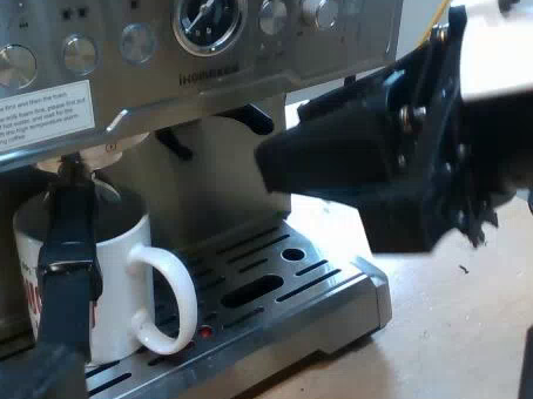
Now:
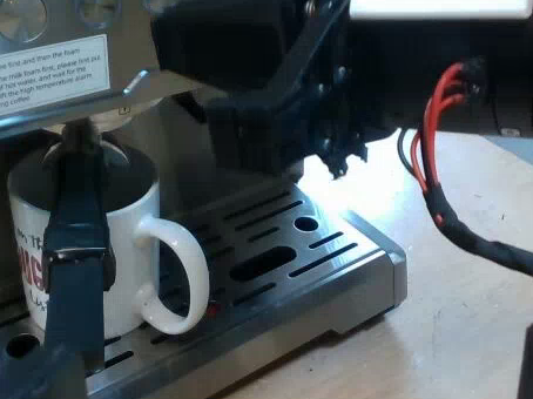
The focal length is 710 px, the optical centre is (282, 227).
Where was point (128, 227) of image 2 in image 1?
[120, 254]
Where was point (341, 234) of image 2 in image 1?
[325, 261]
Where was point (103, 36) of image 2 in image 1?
[87, 82]
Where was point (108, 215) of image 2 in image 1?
[100, 244]
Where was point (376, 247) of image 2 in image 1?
[358, 271]
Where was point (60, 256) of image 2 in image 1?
[53, 269]
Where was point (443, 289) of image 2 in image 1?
[428, 311]
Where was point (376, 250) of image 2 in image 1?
[358, 274]
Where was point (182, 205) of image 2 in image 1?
[176, 242]
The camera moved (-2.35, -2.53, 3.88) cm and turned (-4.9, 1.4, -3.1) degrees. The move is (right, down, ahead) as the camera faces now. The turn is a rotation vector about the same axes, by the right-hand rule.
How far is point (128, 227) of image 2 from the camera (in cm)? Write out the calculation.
In image 1: (120, 254)
Lens distortion: small
Without the rotation = (120, 254) rotated by (4.9, -1.4, 3.1) degrees = (102, 184)
Shift in y = 184 - 227 = -43 px
Pixels from centre = 184 - 227 = -43 px
Depth = (focal length × move down - pixels from centre × move ahead) / shift = (710 × (-2.53) - (-43) × 3.88) / (-43) = (-1796.3 - (-166.84)) / (-43) = -1629.46 / (-43) = 37.9 cm
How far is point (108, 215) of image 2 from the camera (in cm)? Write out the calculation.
In image 1: (100, 244)
Lens distortion: small
Without the rotation = (100, 244) rotated by (4.9, -1.4, 3.1) degrees = (82, 173)
Shift in y = 173 - 215 = -42 px
Pixels from centre = 173 - 227 = -54 px
Depth = (focal length × move down - pixels from centre × move ahead) / shift = (710 × (-2.53) - (-54) × 3.88) / (-42) = (-1796.3 - (-209.52)) / (-42) = -1586.78 / (-42) = 37.8 cm
